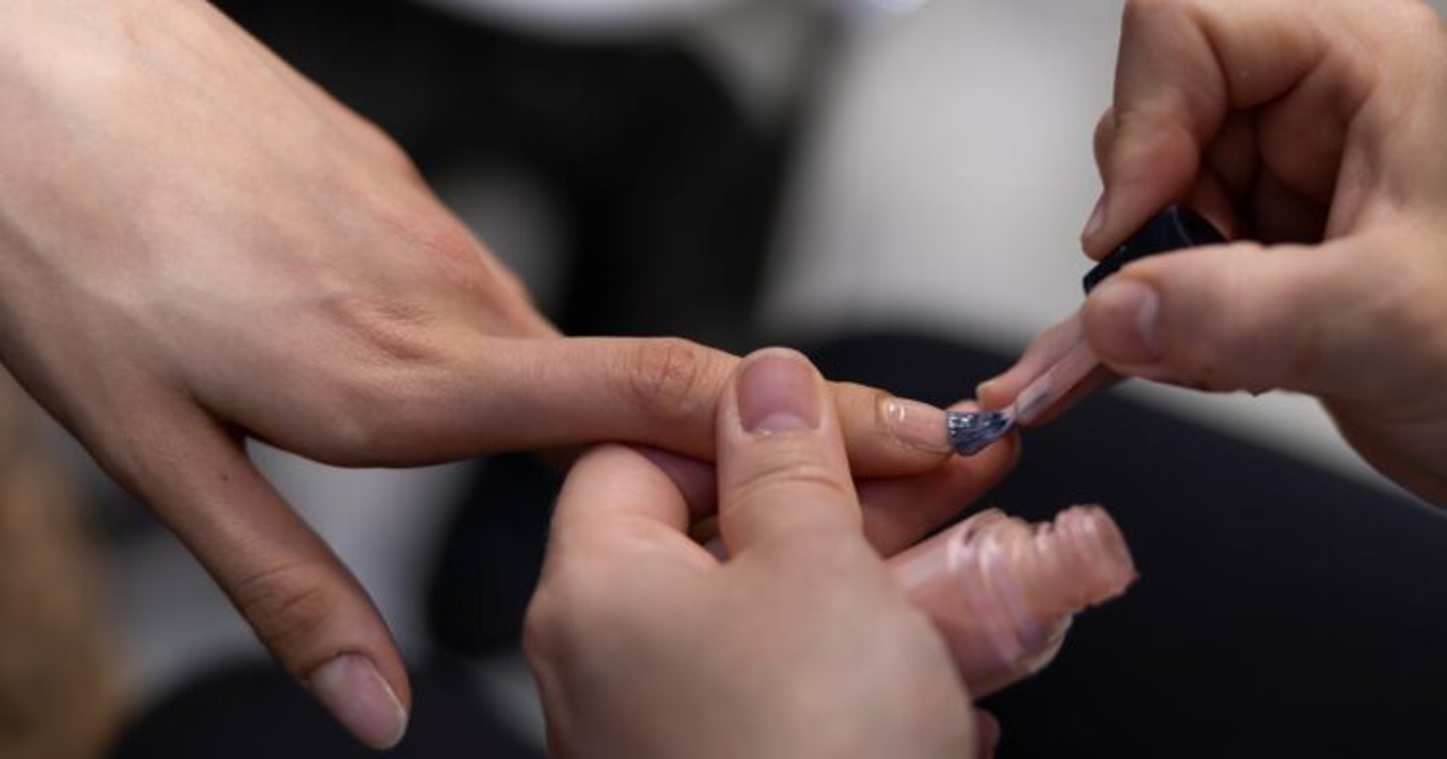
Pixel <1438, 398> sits 28 centimetres from the camera.
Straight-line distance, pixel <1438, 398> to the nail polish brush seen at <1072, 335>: 5 centimetres.
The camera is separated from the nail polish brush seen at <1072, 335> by 30 centimetres.
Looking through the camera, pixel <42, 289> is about 30 centimetres away.
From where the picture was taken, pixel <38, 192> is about 31 centimetres away.
